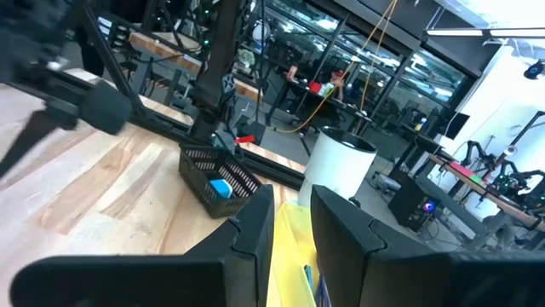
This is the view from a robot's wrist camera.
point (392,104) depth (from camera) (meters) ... 4.33
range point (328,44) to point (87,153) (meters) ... 4.10
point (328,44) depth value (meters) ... 4.05
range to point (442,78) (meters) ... 4.23
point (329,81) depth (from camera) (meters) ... 4.20
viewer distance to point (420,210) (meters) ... 3.00
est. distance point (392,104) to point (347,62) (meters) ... 0.97
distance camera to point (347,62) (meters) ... 4.12
